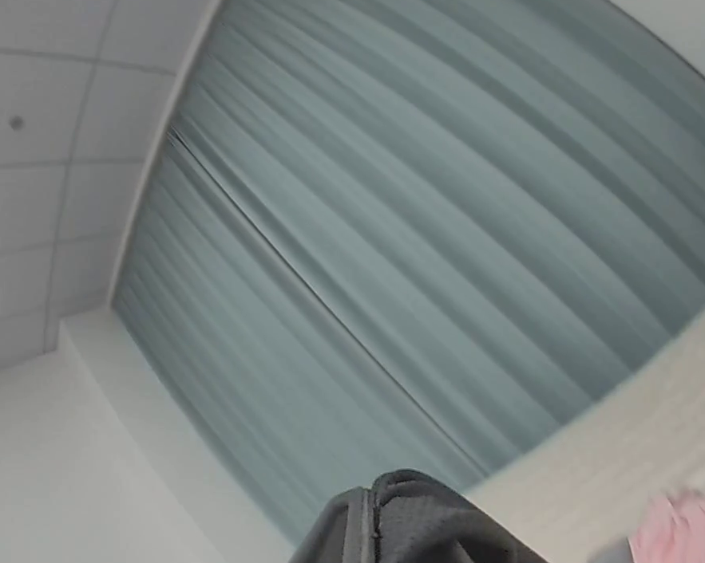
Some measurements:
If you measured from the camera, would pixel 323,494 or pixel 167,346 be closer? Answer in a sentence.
That's pixel 323,494.
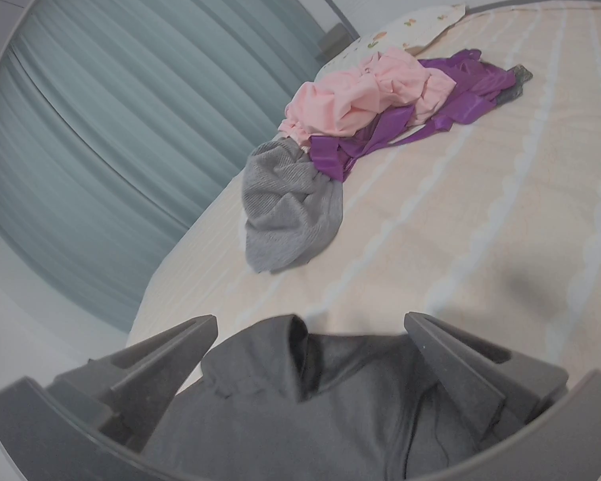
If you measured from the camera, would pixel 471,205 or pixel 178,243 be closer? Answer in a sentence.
That's pixel 471,205.
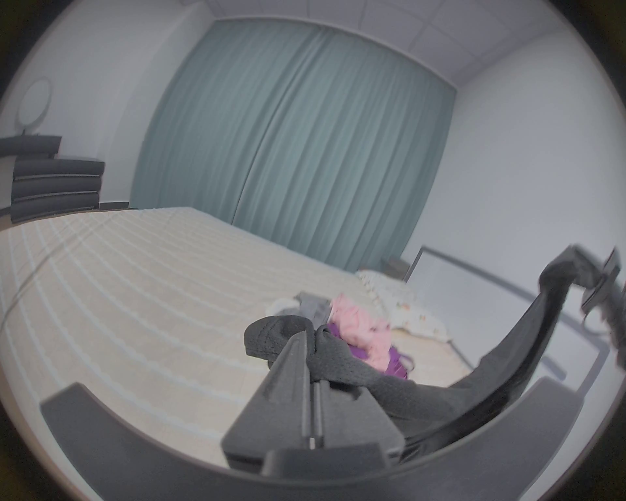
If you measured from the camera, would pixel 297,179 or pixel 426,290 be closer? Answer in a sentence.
That's pixel 426,290.
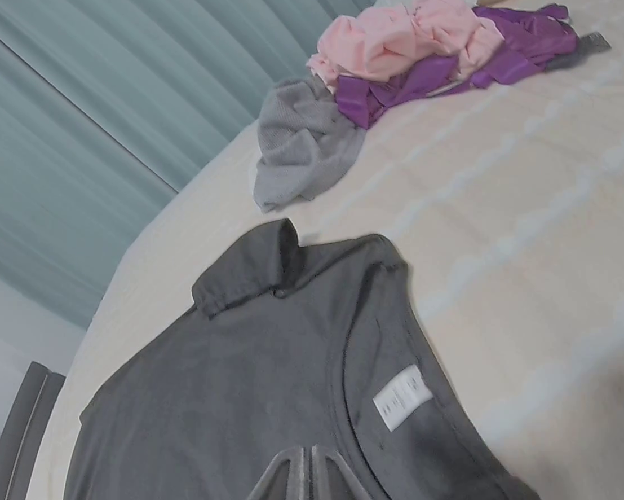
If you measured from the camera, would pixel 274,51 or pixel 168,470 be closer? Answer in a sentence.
That's pixel 168,470.
